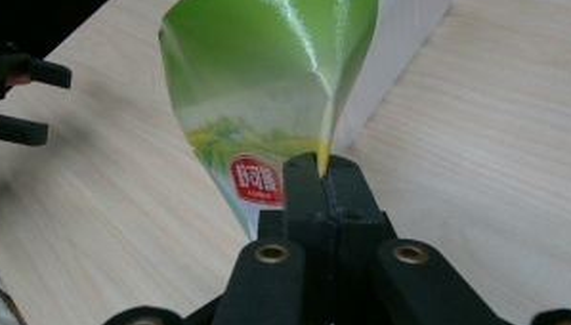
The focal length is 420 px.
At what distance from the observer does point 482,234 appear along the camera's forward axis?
0.882ft

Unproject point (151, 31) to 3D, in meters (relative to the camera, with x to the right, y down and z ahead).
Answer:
(-0.171, -0.167, 0.526)

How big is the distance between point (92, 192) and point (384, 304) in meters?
0.396

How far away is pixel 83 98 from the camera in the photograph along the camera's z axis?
49.7 centimetres

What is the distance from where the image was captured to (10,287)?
373mm

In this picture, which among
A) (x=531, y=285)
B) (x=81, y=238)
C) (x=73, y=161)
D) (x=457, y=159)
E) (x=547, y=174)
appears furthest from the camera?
(x=73, y=161)

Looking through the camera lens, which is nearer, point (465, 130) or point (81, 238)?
point (465, 130)

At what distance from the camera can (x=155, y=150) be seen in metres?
0.409

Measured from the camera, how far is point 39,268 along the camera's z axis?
375 mm

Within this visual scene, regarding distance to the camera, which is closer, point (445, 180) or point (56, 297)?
point (445, 180)

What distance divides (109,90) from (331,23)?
0.435 metres

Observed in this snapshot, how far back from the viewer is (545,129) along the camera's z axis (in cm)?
29.2

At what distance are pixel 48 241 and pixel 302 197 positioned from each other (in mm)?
382

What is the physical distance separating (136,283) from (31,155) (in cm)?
24.3

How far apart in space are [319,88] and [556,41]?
305mm

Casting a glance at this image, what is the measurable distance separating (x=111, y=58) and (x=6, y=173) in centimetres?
18.3

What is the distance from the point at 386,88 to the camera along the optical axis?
0.350 m

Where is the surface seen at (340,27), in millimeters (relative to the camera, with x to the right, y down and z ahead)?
(15, -38, 116)

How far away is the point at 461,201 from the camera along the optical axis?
284 millimetres

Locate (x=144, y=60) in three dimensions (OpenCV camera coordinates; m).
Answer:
(-0.171, -0.124, 0.499)

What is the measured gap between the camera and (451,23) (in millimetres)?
372

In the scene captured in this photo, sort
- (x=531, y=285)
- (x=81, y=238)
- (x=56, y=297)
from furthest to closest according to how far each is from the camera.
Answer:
(x=81, y=238) > (x=56, y=297) > (x=531, y=285)

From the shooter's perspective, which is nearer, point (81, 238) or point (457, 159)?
point (457, 159)
